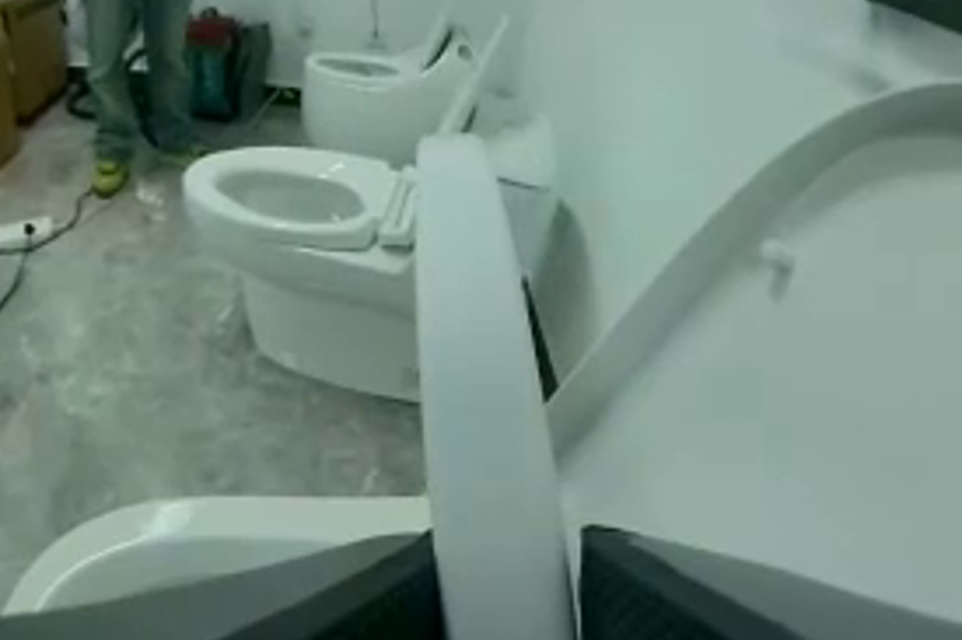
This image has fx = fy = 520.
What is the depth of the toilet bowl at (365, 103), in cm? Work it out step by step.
True size: about 64.2 cm
Edge pixels: (307, 123), (481, 71)
Size in pixels = sqrt((481 - 307)^2 + (123 - 71)^2) = 182 px
Depth = focal length * true size / size in pixels = 520 * 64.2 / 182 = 183.4 cm
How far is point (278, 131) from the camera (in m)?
2.178
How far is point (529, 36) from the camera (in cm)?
190.0
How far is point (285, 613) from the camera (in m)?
0.066
